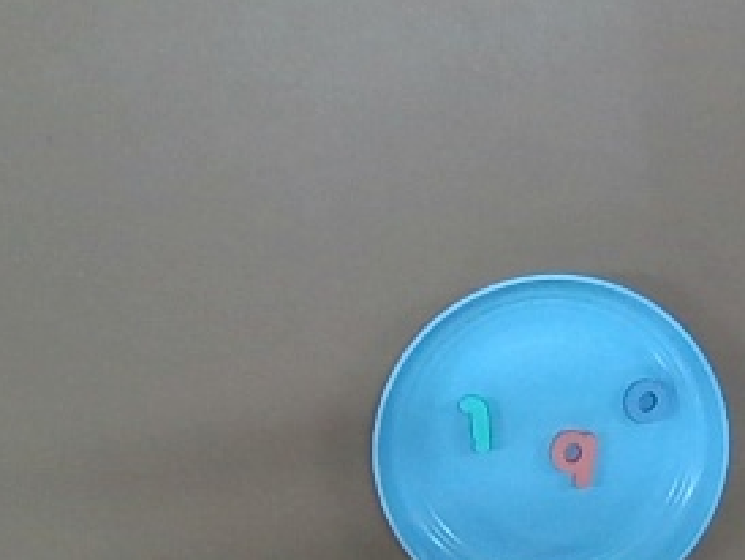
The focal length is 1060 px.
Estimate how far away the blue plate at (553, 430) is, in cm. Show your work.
Physical size ≈ 19.6 cm
Opposite edges: (373, 447), (727, 447)
Size in pixels = 727 - 373 = 354 px
Distance = focal length * physical size / size in pixels = 1060 * 19.6 / 354 = 58.7 cm
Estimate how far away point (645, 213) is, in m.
0.595
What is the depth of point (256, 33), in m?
0.568
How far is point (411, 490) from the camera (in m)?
0.591
